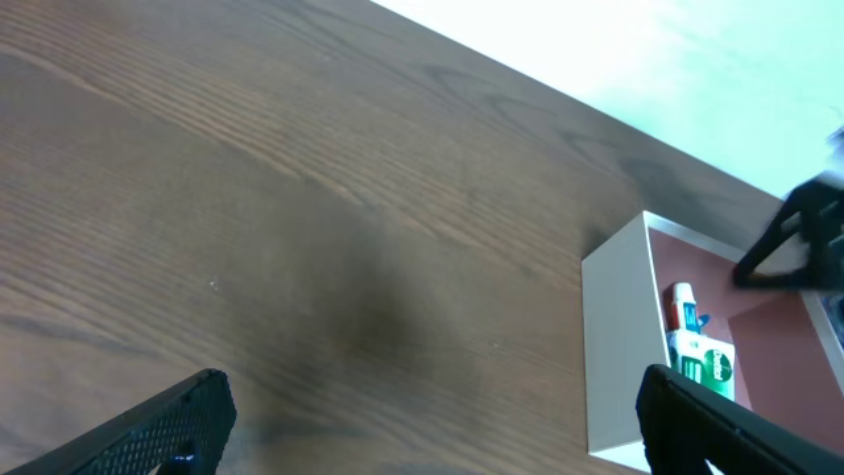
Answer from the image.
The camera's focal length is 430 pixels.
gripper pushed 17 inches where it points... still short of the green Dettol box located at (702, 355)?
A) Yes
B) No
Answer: B
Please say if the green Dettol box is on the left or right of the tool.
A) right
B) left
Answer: A
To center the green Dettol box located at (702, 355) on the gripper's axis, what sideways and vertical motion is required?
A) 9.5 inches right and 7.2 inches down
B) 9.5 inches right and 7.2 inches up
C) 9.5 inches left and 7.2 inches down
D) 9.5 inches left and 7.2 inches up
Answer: A
